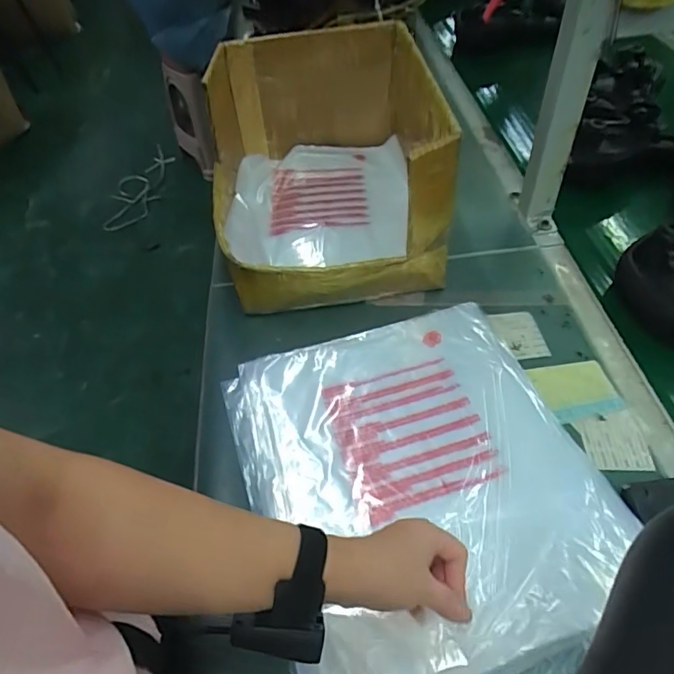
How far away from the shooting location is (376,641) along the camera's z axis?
1.419 ft

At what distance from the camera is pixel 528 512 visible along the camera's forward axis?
0.505 meters

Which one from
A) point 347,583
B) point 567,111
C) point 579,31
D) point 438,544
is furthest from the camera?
point 567,111

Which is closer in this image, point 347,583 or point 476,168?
point 347,583

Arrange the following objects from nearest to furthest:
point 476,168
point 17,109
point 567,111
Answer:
point 567,111, point 476,168, point 17,109

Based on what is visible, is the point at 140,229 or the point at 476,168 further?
the point at 140,229

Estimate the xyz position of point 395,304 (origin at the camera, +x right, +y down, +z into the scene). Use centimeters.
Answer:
(8.1, -4.5, 70.7)

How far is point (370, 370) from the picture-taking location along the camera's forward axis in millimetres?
635

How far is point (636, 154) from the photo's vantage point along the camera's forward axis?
0.766m

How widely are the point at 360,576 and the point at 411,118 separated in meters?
0.674

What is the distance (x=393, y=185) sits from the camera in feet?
2.621

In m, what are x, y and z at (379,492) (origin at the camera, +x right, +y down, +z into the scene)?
(0.045, 0.164, 0.534)

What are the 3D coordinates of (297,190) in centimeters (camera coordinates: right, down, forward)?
(-6.5, -24.1, 83.6)

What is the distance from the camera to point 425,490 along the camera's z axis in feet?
1.746

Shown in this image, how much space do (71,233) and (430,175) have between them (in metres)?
1.600

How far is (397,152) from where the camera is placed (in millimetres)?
848

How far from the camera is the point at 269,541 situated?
0.363 meters

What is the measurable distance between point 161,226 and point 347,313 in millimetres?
1249

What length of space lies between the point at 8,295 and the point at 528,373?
5.740ft

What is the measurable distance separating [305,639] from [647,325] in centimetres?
53.8

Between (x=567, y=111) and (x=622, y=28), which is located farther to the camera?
(x=567, y=111)

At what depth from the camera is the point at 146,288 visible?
1.597 m

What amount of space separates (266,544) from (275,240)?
51.3 cm
